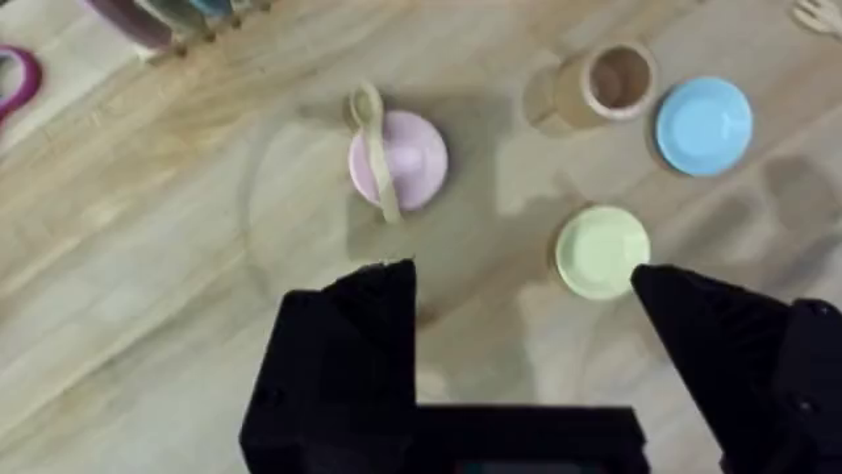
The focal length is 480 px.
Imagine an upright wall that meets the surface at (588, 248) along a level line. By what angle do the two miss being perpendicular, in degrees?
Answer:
1
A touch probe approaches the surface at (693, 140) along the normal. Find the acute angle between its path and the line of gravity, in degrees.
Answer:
1
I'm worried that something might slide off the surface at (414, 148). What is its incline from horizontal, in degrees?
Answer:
6
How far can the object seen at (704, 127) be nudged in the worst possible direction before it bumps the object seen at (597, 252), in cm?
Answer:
5.2
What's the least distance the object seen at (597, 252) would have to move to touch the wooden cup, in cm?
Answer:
6.4
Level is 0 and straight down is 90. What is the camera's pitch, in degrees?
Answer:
83
